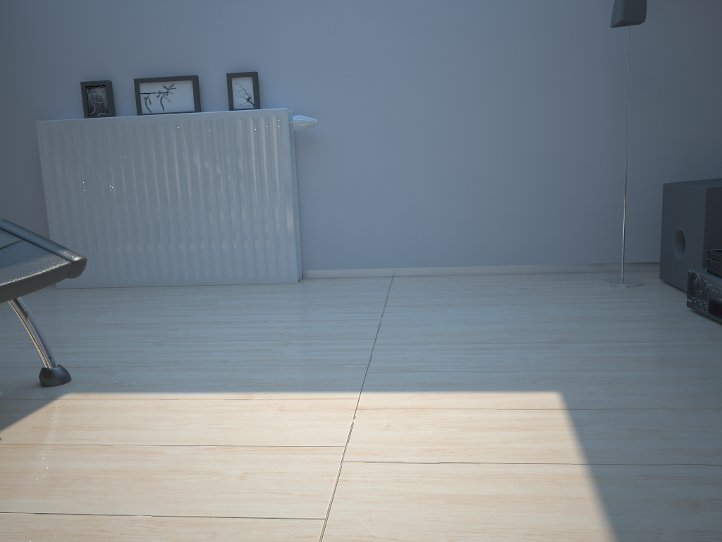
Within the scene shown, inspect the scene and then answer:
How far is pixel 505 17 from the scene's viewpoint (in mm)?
2750

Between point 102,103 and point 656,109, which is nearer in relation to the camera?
point 656,109

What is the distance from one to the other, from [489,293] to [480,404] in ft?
3.92

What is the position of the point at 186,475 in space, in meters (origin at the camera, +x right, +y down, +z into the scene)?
(-0.32, 0.37, 1.13)

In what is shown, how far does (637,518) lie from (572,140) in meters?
2.17

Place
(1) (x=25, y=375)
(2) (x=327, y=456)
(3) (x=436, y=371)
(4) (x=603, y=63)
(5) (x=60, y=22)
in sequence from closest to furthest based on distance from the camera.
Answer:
(2) (x=327, y=456), (3) (x=436, y=371), (1) (x=25, y=375), (4) (x=603, y=63), (5) (x=60, y=22)

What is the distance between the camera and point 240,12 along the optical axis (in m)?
2.86

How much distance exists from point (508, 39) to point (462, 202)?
0.74m

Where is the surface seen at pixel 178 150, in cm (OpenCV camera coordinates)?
(-84, -55, 287)

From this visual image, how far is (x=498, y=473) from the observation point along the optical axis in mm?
1087

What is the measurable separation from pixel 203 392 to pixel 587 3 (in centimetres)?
231

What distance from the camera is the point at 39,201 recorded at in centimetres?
311

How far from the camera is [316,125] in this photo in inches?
115

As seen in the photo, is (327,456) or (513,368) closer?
(327,456)

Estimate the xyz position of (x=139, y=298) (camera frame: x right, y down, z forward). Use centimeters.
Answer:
(-97, 12, 274)

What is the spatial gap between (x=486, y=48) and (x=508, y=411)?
1940 mm

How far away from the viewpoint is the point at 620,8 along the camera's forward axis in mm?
2405

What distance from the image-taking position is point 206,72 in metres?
2.92

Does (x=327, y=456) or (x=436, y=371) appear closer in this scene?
(x=327, y=456)

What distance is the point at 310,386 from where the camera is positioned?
1.56m

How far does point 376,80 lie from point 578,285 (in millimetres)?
1276

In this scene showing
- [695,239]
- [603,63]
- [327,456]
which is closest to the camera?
[327,456]

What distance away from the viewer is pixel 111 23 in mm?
2926
